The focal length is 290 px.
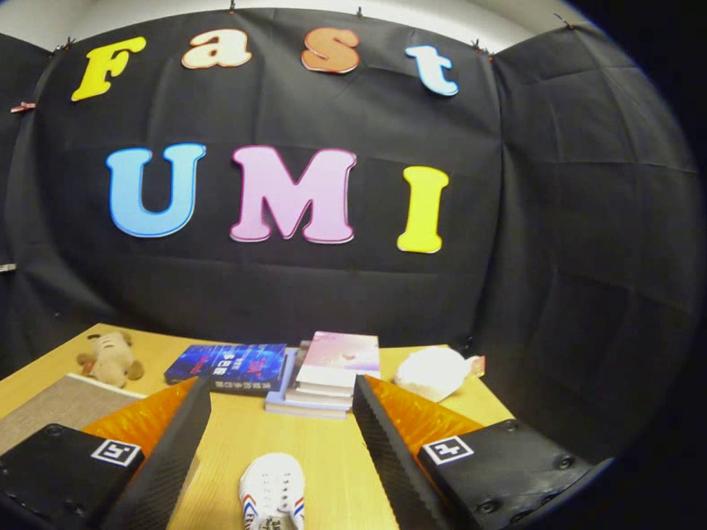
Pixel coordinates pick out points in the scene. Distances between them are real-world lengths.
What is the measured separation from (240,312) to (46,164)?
992 millimetres

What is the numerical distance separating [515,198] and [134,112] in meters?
1.371

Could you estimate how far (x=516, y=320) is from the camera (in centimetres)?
95.3

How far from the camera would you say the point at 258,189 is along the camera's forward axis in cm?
78.0

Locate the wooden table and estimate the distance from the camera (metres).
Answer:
[326,465], 0.374 metres

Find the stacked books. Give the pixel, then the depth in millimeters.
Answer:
(330, 373), 539 millimeters

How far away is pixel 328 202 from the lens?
0.839 metres

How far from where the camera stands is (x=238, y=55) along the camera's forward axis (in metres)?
0.666

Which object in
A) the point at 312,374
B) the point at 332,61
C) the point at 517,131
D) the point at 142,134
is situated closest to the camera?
the point at 312,374

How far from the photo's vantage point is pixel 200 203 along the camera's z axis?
0.746 meters

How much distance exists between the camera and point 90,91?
1.757ft

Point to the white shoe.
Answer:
(272, 503)

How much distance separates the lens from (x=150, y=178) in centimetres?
68.7

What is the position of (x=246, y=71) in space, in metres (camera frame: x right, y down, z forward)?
(-0.292, -0.706, 0.688)

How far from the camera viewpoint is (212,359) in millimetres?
587

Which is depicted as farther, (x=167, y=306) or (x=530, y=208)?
(x=530, y=208)

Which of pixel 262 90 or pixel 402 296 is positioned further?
pixel 402 296

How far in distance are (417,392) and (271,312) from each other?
1.683ft

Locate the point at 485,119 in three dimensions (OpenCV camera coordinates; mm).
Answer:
(557, -629, 937)

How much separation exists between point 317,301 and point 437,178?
0.605 meters
